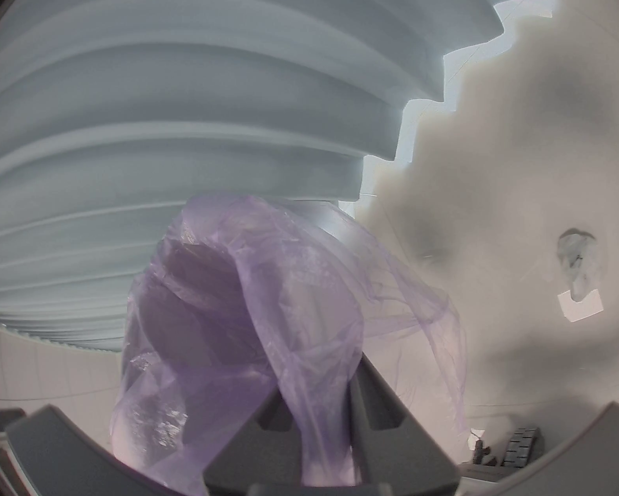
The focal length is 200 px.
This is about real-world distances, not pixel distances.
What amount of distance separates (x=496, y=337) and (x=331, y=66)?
0.70 m

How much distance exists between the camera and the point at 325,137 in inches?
16.05

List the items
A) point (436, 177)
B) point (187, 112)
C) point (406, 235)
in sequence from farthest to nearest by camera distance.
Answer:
point (406, 235), point (436, 177), point (187, 112)

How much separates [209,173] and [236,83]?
0.22 meters

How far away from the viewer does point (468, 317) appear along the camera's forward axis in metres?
0.40

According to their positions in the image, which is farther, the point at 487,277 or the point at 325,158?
the point at 325,158

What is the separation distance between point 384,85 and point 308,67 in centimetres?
18.7

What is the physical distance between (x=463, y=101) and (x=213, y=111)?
544 mm

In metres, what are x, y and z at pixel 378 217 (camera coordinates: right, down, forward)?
(0.234, -0.104, 0.658)

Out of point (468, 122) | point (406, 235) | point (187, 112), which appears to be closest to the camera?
point (187, 112)

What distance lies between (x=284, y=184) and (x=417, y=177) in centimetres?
37.0

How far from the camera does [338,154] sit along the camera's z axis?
0.59 meters

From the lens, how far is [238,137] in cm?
45.1

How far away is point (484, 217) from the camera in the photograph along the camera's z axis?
0.35 meters

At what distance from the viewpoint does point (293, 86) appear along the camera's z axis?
0.34 meters

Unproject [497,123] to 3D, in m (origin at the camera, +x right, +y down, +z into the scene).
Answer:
(0.392, -0.272, 0.279)

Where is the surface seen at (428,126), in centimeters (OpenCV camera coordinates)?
(31.1, -33.2, 44.1)

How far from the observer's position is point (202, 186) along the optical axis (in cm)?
46.0

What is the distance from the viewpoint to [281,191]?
550mm

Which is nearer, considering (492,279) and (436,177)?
(492,279)

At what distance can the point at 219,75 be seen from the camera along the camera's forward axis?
28.0cm

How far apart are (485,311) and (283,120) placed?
1.986 feet
